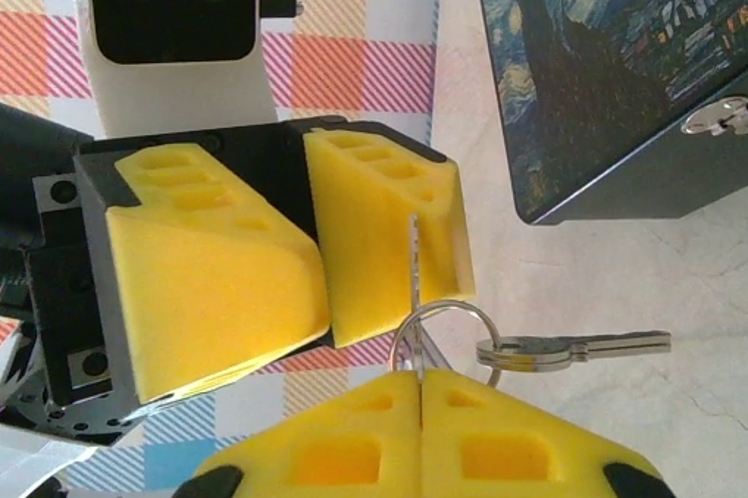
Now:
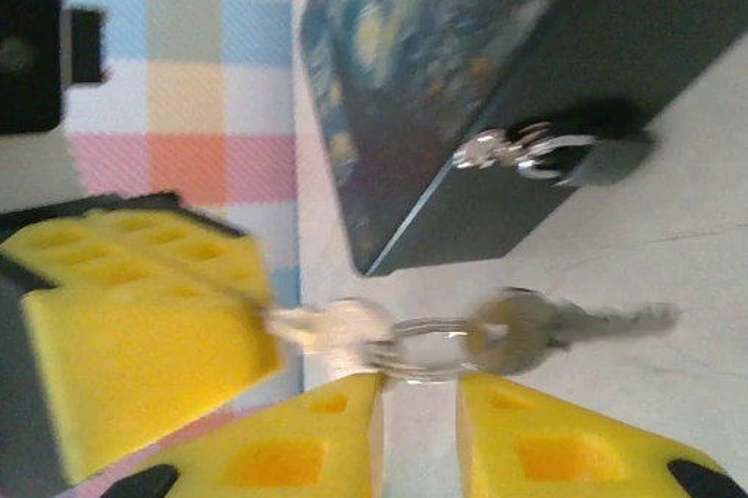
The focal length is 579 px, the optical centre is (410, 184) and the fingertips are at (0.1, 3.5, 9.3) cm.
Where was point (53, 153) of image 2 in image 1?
[247, 79]
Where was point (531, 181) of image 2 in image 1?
out of view
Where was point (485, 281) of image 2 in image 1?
[649, 239]
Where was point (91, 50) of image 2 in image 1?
out of view
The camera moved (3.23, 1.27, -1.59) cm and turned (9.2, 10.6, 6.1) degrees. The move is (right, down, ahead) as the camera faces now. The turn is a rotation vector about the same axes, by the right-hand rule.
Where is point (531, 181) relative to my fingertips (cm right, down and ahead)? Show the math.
In image 1: out of view, so can't triangulate
Depth ≈ 24.5 cm
Right of the camera = (x − centre x) × depth ÷ focal length = (531 − 410) × 24.5 ÷ 579 = 5.1 cm
Down from the camera = (y − centre y) × depth ÷ focal length = (181 − 184) × 24.5 ÷ 579 = -0.1 cm
From the fingertips = (right, down, depth) − fingertips = (5.1, -0.1, 24.5) − (0.1, 3.5, 9.3) = (5.0, -3.6, 15.2) cm
If I closed now, would that point be between the fingertips? no
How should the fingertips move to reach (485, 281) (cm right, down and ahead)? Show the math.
In image 1: (649, 239)
Lens distortion: small
With the camera's turn undone = (649, 239) rotated by (-9.2, -10.6, -6.1) degrees = (545, 310)
Parallax in x = 545 − 485 = 60 px
Pixels from centre = 545 − 410 = 135 px
Depth = (focal length × move right − pixels from centre × move ahead) ÷ parallax = (579 × 3.23 − 135 × (-1.59)) ÷ 60 = (1870.17 − (-214.65)) ÷ 60 = 2084.82 ÷ 60 = 34.7 cm
Right of the camera = (x − centre x) × depth ÷ focal length = (485 − 410) × 34.7 ÷ 579 = 4.5 cm
Down from the camera = (y − centre y) × depth ÷ focal length = (281 − 184) × 34.7 ÷ 579 = 5.8 cm
From the fingertips = (right, down, depth) − fingertips = (4.5, 5.8, 34.7) − (0.1, 3.5, 9.3) = (4.4, 2.3, 25.4) cm
If I closed now, would that point be between the fingertips? no
